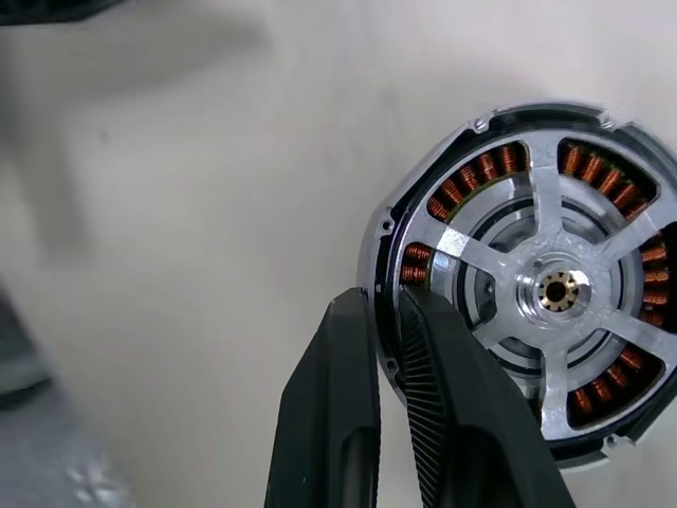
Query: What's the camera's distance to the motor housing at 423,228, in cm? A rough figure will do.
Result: Estimated at 10 centimeters.
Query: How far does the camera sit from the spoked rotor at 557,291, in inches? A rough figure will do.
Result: 4 inches, roughly.
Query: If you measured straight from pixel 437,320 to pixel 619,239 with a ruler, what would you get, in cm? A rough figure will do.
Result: Roughly 5 centimeters in a straight line.
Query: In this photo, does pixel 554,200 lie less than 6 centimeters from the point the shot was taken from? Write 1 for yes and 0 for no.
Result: 0
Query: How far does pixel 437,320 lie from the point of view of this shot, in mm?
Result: It's 76 millimeters away.
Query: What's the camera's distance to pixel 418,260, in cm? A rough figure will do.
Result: I'd say 10 centimeters.
